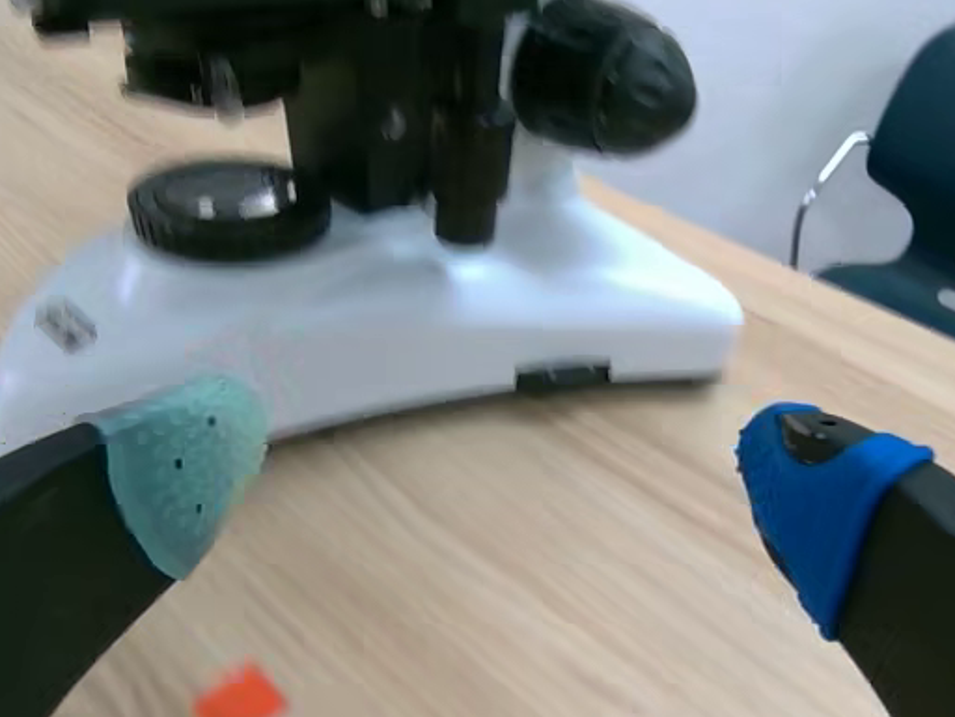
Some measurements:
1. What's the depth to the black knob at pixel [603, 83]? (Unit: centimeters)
The camera is 25.2 cm from the black knob at pixel [603, 83].
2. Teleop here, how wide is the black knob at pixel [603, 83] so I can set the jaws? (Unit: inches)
2.7 in, roughly.
